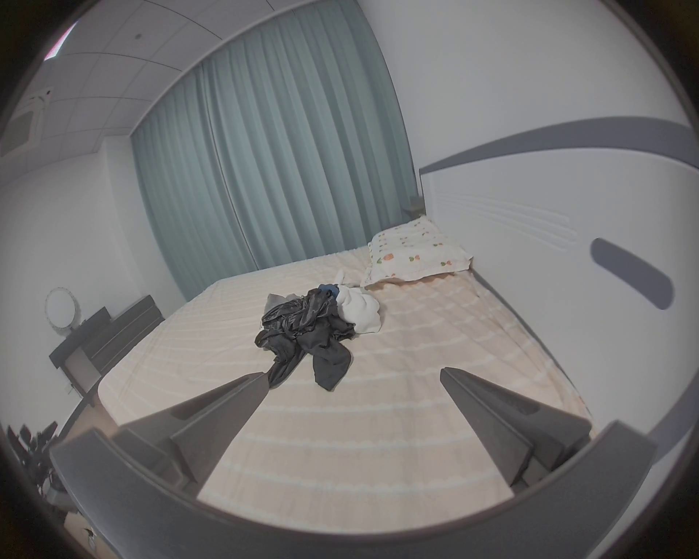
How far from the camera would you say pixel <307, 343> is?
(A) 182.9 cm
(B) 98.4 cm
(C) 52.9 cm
C
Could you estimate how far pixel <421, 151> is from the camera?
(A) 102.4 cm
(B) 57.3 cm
A
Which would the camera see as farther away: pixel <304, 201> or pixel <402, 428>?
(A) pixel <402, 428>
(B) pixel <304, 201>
B
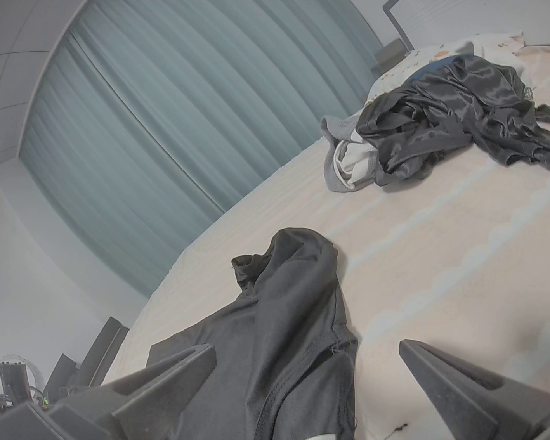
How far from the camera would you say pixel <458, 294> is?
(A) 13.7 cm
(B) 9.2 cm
B
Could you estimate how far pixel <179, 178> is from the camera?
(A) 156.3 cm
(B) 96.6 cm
A
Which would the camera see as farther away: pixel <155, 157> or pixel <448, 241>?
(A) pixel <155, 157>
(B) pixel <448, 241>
A
